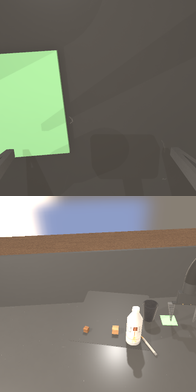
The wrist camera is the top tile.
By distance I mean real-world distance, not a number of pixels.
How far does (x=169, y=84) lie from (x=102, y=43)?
5.4cm

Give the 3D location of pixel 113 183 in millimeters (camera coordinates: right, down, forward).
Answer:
(13, 72, 134)

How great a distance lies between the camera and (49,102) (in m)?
0.105

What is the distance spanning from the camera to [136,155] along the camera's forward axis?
12.7cm

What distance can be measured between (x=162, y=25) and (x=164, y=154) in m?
0.095

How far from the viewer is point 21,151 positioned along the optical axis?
0.377 ft

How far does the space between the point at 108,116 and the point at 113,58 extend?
0.133 feet

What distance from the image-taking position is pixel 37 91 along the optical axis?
0.102 metres

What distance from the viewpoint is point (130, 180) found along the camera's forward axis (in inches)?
5.28

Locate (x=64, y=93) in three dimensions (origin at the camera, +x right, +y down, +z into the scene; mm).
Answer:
(-23, -3, 107)

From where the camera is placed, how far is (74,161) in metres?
0.124

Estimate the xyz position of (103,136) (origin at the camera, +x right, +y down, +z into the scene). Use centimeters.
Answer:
(0.4, 2.9, 11.9)

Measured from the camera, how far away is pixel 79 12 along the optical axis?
0.093 m

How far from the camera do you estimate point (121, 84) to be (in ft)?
0.355

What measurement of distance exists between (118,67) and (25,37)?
60 mm

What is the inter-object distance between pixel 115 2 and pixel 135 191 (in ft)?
0.476

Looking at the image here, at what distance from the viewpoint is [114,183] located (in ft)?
0.439
